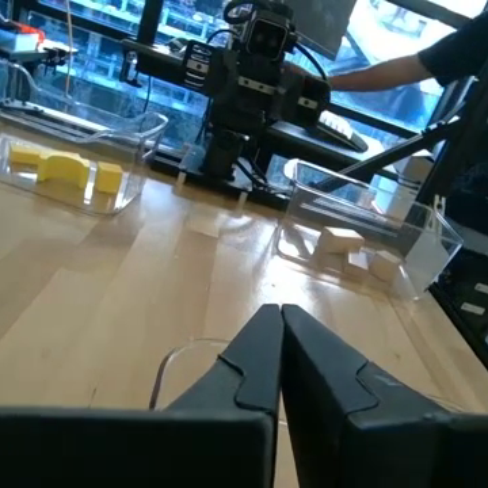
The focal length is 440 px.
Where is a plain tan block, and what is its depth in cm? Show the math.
Pixel: (339, 241)
Endpoints: (319, 239), (363, 239)
Size in the image = 363 - 319 = 44 px
Physical size ~ 6.2 cm
Distance = focal length * physical size / size in the image = 440 * 6.2 / 44 = 62.0 cm
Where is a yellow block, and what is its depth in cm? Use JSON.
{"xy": [63, 167], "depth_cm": 57.0}
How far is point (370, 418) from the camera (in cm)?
5.5
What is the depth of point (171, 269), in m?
0.478
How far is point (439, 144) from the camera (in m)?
0.741
